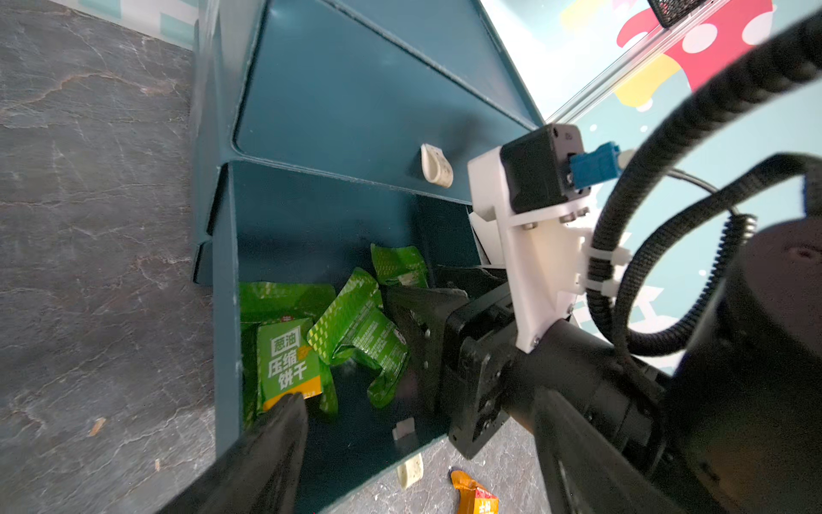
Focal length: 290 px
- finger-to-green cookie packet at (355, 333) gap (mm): 102
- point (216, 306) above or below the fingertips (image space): above
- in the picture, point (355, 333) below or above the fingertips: above
